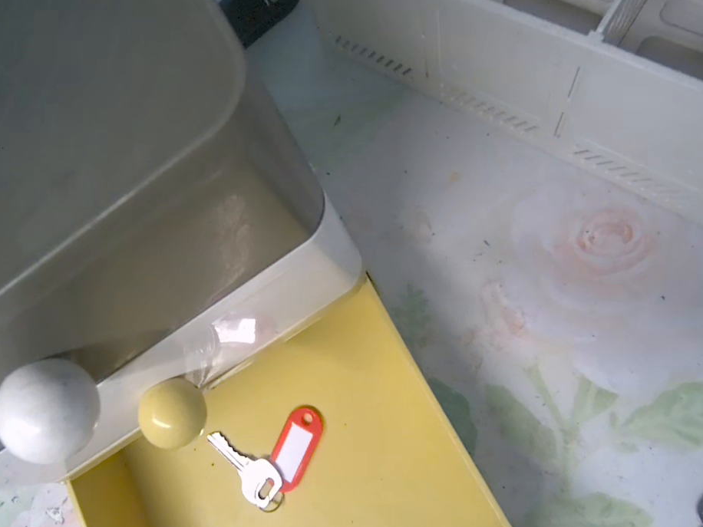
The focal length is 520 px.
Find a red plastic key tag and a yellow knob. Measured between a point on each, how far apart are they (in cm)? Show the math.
Red plastic key tag: at (302, 430), depth ≈ 30.7 cm
Yellow knob: at (174, 408), depth ≈ 21.3 cm
Difference in the image plane ≈ 6.3 cm
Depth difference = 30.7 − 21.3 = 9.4 cm
Straight-line distance = √(difference in the image plane² + depth difference²) = √(6.3² + 9.4²) = 11.3 cm
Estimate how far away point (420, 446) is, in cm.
29.0
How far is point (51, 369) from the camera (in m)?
0.149
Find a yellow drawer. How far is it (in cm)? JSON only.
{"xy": [394, 514], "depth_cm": 28.8}
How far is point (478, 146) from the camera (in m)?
0.308
